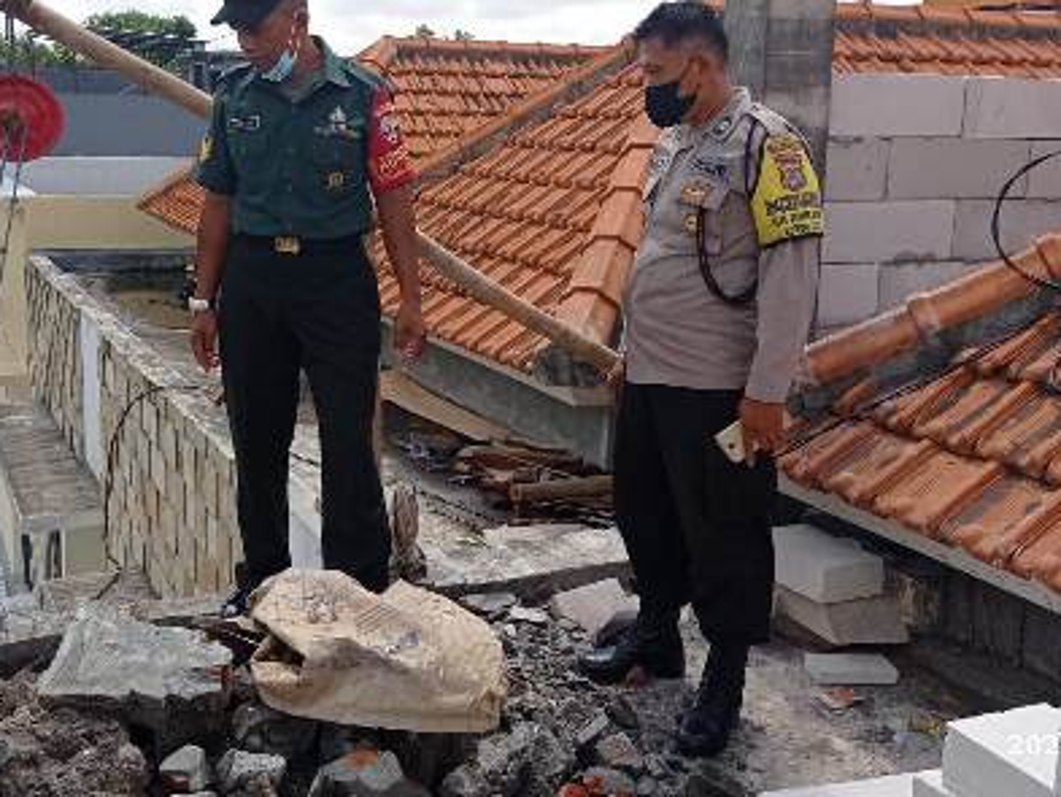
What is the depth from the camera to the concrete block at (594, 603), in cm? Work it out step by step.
Edges: (561, 618), (634, 595)
True size parallel to the image plane ≈ 23.5 cm
Size in pixels = √((634 - 561)² + (618 - 595)²) = 77 px
Focal length ≈ 1230 px
Distance from the camera = focal length × true size / size in pixels = 1230 × 23.5 / 77 = 375.4 cm
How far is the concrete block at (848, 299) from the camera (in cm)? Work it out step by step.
Edges: (847, 264), (847, 325)
True size parallel to the image plane ≈ 22.5 cm
Size in pixels = 325 - 264 = 61 px
Distance from the camera = focal length × true size / size in pixels = 1230 × 22.5 / 61 = 453.7 cm
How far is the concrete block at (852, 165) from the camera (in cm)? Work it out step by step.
Edges: (825, 169), (886, 169)
True size parallel to the image plane ≈ 22.2 cm
Size in pixels = 886 - 825 = 61 px
Distance from the camera = focal length × true size / size in pixels = 1230 × 22.2 / 61 = 447.6 cm
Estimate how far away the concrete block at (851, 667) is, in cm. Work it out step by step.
Edges: (804, 668), (897, 668)
True size parallel to the image plane ≈ 26.3 cm
Size in pixels = 897 - 804 = 93 px
Distance from the camera = focal length × true size / size in pixels = 1230 × 26.3 / 93 = 347.8 cm
